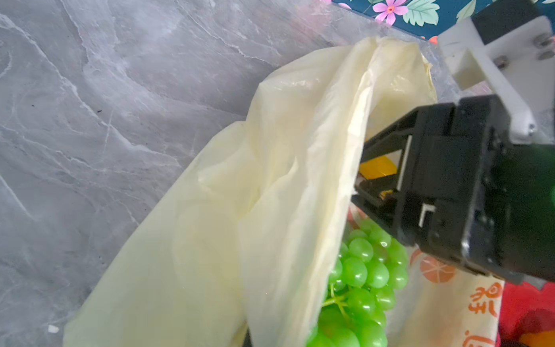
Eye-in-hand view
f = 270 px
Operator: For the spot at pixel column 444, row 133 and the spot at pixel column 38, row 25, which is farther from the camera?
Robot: The spot at pixel column 38, row 25
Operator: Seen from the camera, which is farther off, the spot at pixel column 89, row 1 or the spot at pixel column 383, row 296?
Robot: The spot at pixel column 89, row 1
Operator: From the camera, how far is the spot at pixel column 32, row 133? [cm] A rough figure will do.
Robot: 19 centimeters
